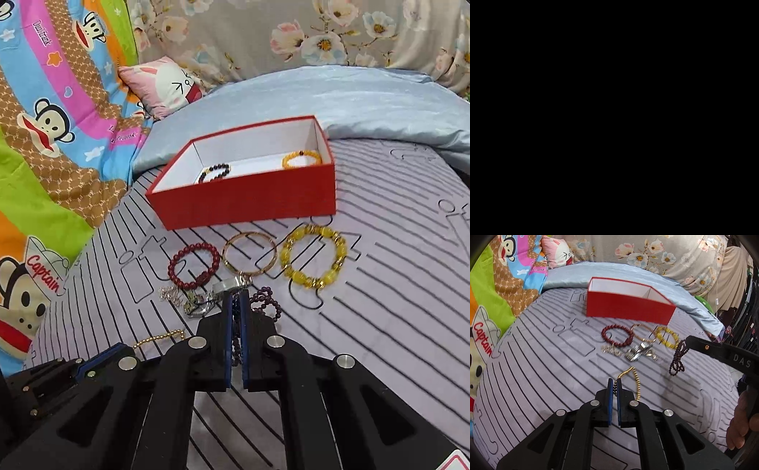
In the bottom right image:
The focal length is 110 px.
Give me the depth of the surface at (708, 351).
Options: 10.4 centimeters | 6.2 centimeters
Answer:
10.4 centimeters
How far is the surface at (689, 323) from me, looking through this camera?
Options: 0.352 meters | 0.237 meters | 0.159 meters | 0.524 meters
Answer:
0.352 meters
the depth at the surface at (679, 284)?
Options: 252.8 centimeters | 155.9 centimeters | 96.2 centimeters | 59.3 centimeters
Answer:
96.2 centimeters
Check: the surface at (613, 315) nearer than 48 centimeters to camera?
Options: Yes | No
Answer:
Yes
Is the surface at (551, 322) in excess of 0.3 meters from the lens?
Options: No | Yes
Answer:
No
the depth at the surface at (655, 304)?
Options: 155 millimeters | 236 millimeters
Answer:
236 millimeters
